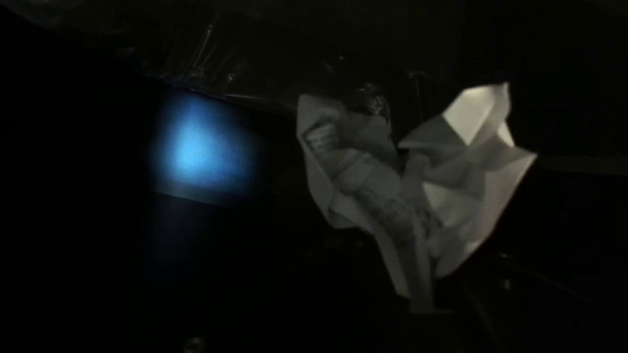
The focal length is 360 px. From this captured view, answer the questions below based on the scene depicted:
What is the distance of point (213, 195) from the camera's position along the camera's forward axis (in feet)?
1.837

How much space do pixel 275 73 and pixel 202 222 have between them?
0.875 feet

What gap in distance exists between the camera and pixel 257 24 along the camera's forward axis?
0.392m

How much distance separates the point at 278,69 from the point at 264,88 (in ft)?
0.088

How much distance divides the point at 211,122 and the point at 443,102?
0.327 m

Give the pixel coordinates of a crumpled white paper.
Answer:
(407,196)

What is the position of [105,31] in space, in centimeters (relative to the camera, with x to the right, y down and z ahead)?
(-13.8, -9.7, 23.6)

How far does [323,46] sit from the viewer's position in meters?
0.415

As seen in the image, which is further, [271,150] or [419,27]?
[271,150]

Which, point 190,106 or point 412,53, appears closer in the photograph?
point 412,53

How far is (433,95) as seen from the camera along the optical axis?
44.6cm

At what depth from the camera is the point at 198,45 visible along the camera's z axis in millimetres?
377

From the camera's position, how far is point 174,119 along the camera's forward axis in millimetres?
525

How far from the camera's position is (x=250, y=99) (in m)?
0.408

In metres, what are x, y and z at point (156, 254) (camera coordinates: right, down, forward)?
(-0.222, 0.106, 0.503)

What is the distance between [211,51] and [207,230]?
10.84 inches

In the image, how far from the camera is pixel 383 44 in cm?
42.7

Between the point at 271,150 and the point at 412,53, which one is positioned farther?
the point at 271,150
